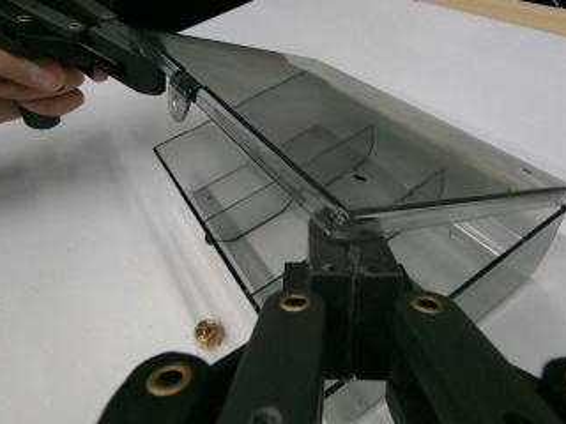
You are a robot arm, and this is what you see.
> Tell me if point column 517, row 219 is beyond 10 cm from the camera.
yes
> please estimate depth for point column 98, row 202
29.2 cm or so.
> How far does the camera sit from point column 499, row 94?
27.6 cm from the camera.
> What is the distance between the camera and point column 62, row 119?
Depth: 40.3 cm.
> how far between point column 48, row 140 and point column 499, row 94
About 39.9 cm.
